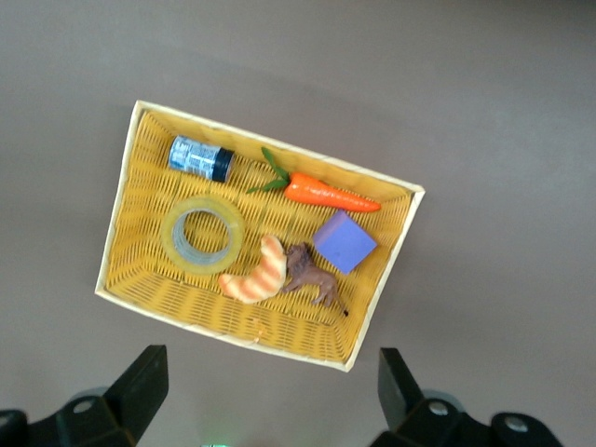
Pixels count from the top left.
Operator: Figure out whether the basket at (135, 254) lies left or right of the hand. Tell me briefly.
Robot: To center on the basket at (135, 254), the arm must translate left.
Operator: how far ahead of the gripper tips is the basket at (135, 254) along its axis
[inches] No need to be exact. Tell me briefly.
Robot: Along the tool axis, the basket at (135, 254) sits beyond the tool tip by 15 in.
